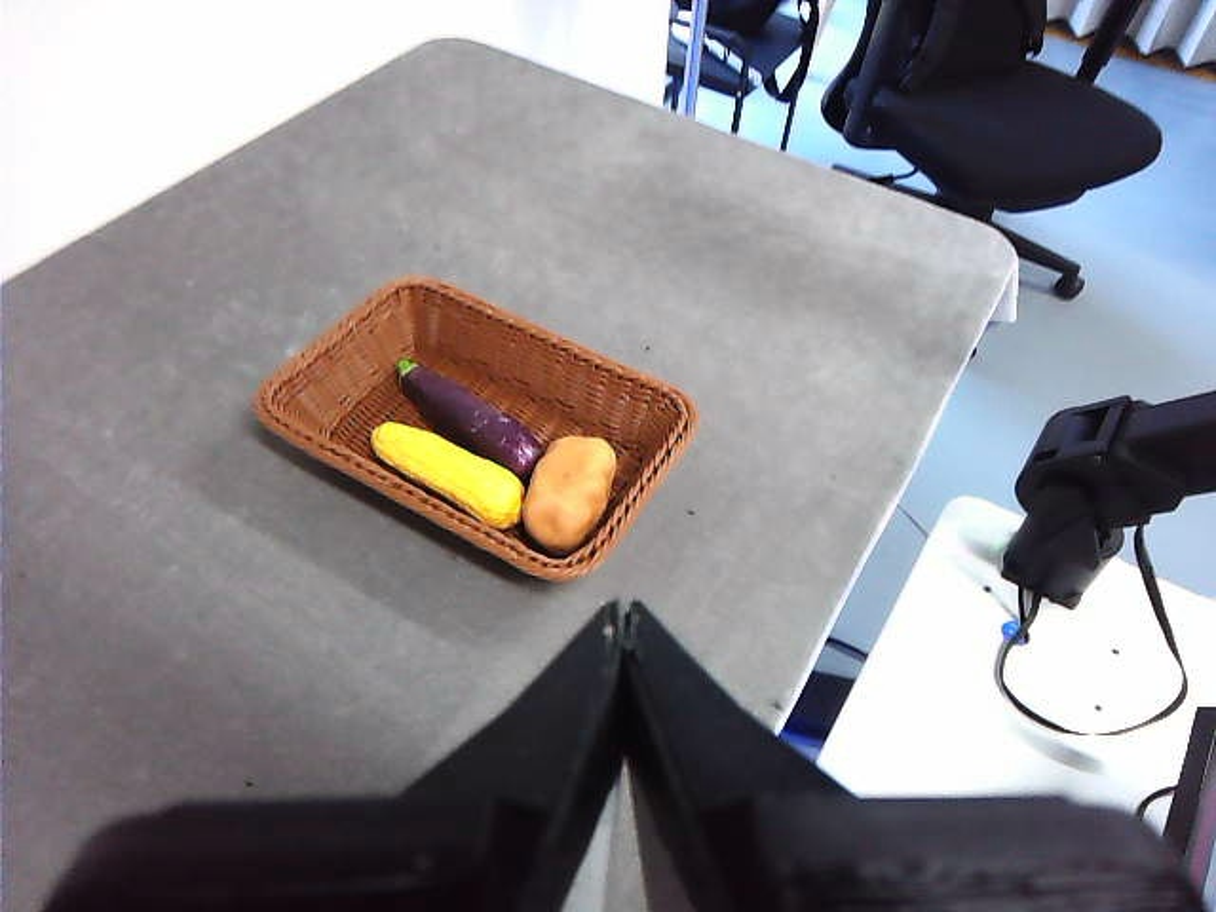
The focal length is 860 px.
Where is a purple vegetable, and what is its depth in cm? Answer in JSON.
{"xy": [462, 417], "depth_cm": 65.3}
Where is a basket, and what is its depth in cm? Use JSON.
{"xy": [335, 390], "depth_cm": 66.8}
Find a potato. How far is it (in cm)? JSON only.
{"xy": [572, 475], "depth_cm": 59.5}
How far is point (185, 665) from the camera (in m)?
0.561
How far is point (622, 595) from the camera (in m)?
0.611
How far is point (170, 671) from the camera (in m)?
0.558
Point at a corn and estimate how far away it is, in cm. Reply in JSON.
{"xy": [475, 483], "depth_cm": 58.8}
